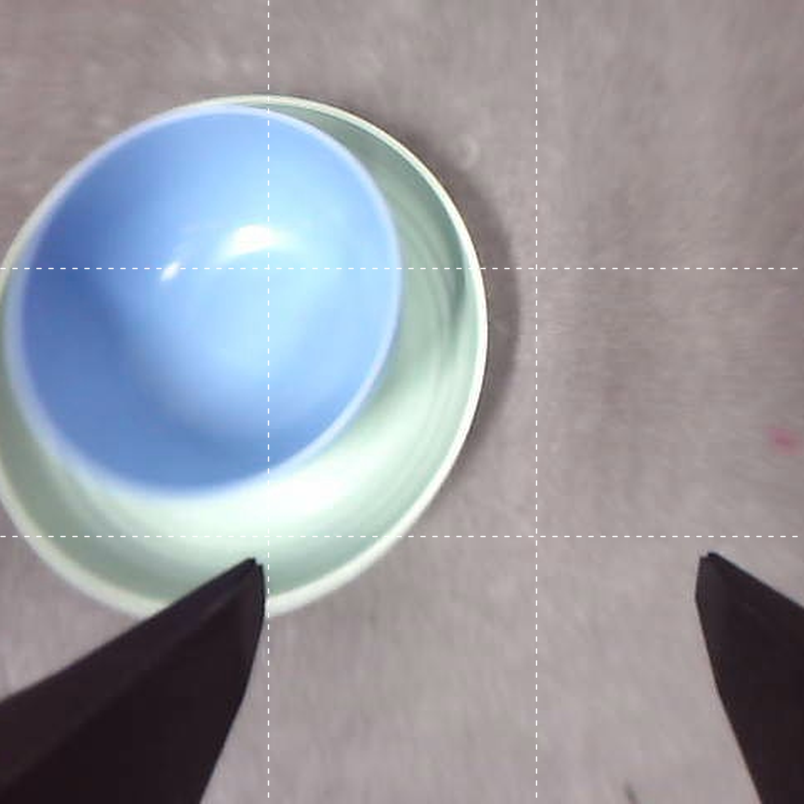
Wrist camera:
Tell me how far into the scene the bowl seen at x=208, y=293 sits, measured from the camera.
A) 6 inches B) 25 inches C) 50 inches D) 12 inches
D
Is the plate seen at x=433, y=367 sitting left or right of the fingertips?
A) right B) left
B
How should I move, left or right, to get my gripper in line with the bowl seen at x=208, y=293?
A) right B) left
B
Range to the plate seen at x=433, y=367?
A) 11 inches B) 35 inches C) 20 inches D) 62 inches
A
